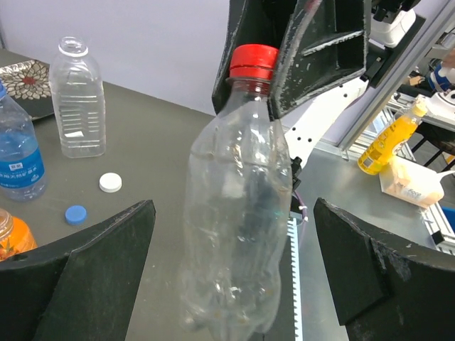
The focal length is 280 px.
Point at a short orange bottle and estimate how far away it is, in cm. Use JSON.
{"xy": [16, 237], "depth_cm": 35.0}
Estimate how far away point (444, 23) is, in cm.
58.9
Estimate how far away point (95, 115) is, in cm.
50.2
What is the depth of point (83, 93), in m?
0.463
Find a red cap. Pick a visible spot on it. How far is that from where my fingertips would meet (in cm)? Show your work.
Where the fingertips would meet: at (232, 206), depth ≈ 14.9 cm
Red cap: at (253, 60), depth ≈ 13.7 cm
Forward = object depth − fingertip depth = 13.7 − 14.9 = -1.2 cm
Right of the fingertips ≈ 1.0 cm
Down from the fingertips ≈ -7.4 cm
Straight-line distance = √(forward² + right² + down²) = √((-1.2)² + 1.0² + (-7.4)²) = 7.6 cm
